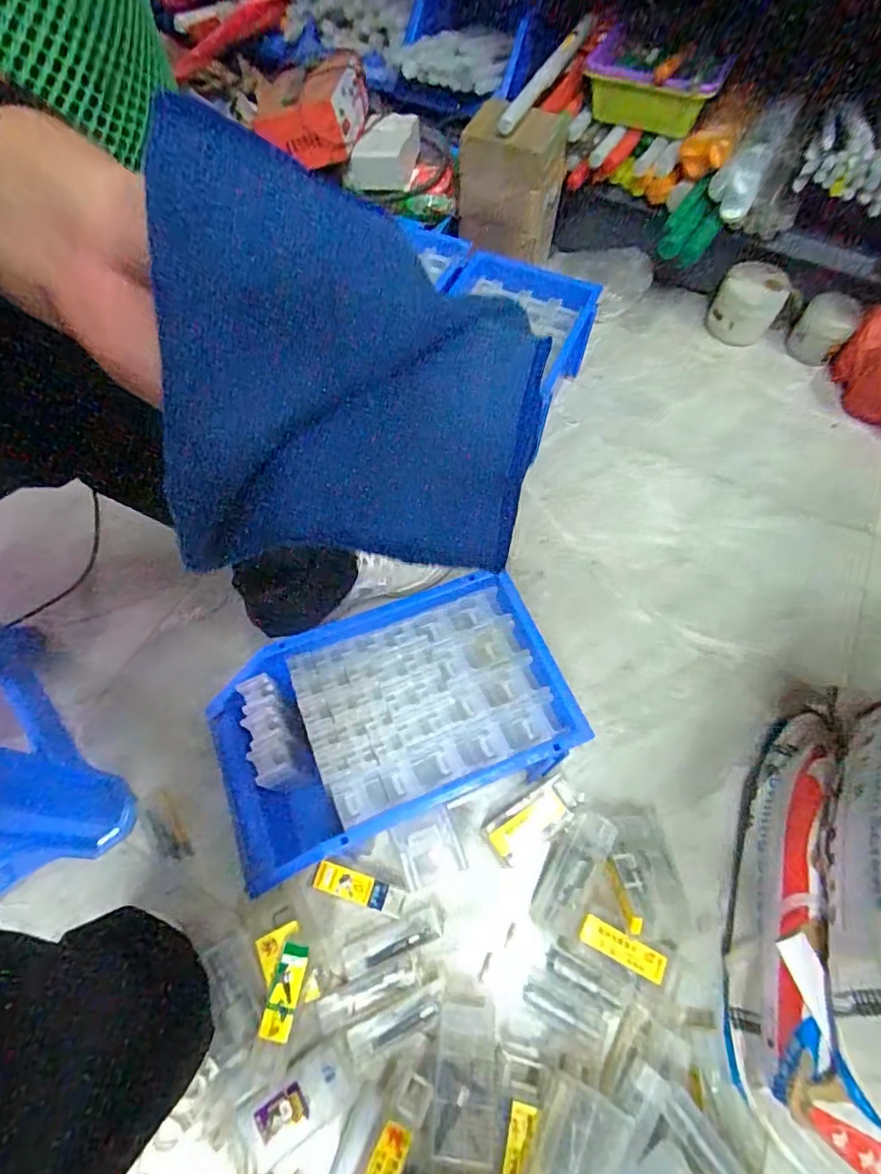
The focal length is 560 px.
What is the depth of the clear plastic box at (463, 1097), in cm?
48.6
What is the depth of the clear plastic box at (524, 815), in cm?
60.3
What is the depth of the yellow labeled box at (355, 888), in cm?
57.5
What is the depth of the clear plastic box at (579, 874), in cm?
56.9
